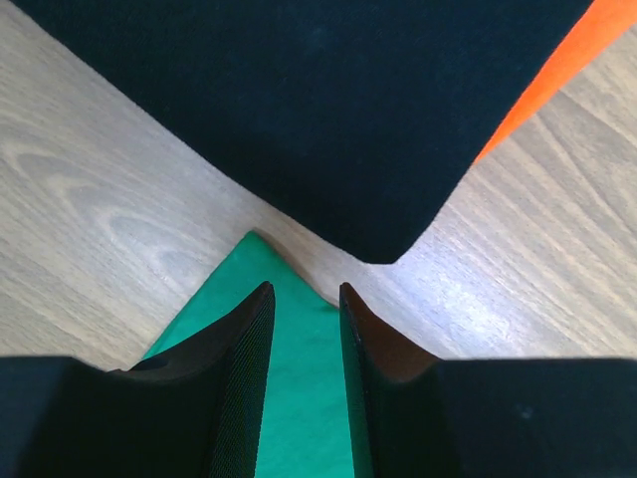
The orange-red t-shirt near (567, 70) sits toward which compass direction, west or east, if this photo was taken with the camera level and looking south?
West
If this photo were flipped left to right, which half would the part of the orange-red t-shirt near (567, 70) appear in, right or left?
Left
